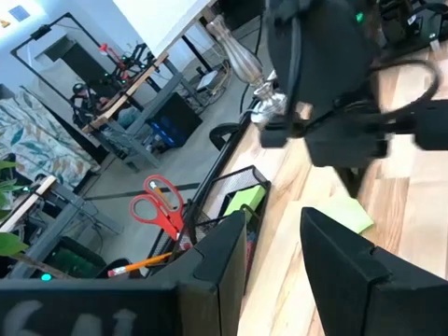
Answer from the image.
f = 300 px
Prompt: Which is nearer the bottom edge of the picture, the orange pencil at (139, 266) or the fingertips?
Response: the orange pencil at (139, 266)

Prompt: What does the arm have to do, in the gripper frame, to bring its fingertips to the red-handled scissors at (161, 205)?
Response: left 14.0 centimetres, down 14.8 centimetres, forward 30.9 centimetres

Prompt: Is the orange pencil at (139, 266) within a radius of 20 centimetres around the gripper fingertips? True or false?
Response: false

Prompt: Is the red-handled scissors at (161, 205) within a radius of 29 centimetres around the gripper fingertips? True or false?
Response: false

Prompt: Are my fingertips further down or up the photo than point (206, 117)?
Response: down

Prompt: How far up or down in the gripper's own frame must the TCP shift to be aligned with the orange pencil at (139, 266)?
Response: down 20.4 centimetres

